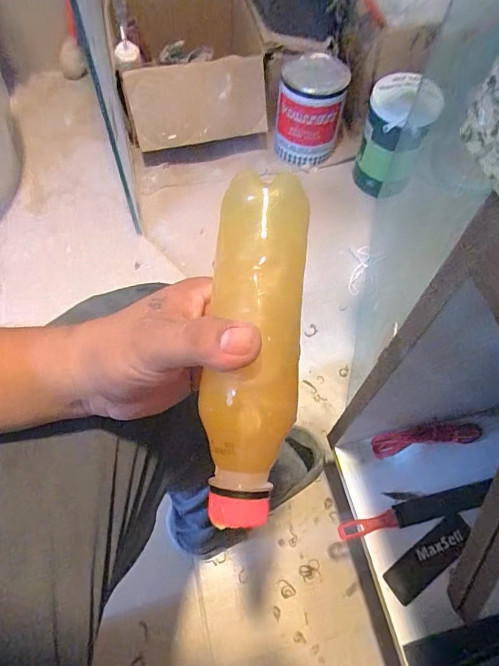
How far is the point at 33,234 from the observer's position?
102.7 cm

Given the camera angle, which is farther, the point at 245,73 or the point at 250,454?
the point at 245,73

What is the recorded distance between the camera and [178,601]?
659mm

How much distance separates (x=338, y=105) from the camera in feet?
3.41

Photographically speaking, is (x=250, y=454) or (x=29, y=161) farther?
(x=29, y=161)

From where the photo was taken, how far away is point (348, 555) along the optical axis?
70.2cm

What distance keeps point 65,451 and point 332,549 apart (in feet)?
1.85

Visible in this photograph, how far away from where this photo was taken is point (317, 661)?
0.63 metres

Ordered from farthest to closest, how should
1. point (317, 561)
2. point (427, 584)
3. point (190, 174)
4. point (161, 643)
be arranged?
1. point (190, 174)
2. point (317, 561)
3. point (161, 643)
4. point (427, 584)

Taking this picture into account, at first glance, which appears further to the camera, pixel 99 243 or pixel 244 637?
pixel 99 243

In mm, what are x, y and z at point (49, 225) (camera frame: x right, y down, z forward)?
(-480, -257, 1036)

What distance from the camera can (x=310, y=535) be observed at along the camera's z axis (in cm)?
71.5

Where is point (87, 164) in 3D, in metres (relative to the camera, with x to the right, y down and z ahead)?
(-0.416, -0.432, 1.111)

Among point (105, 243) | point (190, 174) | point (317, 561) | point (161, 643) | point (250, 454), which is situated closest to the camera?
point (250, 454)

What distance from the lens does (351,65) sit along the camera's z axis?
1069mm

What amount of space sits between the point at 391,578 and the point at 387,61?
1110 mm

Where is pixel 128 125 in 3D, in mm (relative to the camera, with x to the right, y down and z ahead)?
(-315, -539, 1123)

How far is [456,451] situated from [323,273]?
0.51 m

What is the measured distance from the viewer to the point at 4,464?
27.1cm

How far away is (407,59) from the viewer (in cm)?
103.7

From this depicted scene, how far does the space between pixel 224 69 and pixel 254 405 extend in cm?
103.9

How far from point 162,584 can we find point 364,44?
1.22 meters

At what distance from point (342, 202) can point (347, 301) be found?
0.35 m
